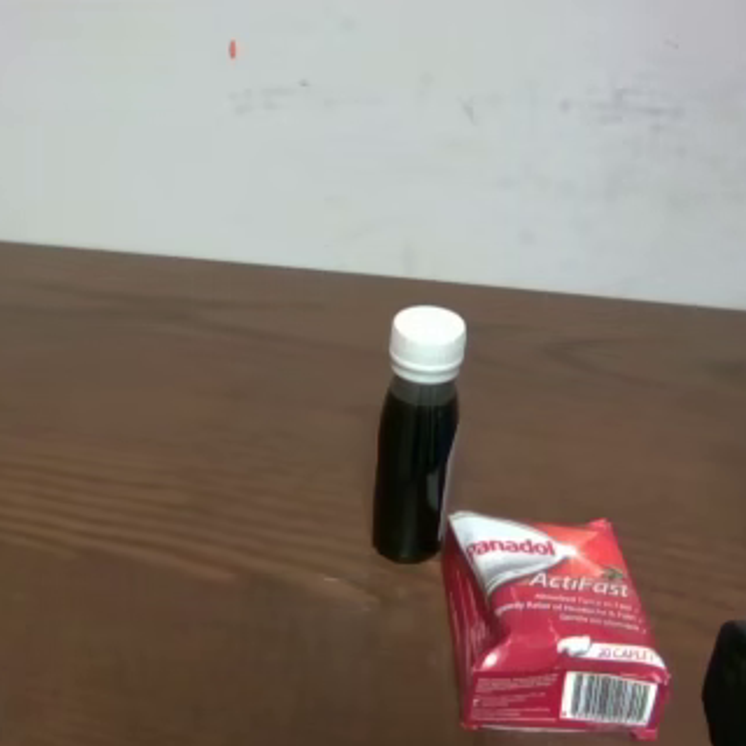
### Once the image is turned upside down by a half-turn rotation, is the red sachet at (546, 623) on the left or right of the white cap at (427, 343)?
left

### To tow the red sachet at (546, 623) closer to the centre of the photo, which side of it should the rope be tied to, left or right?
left

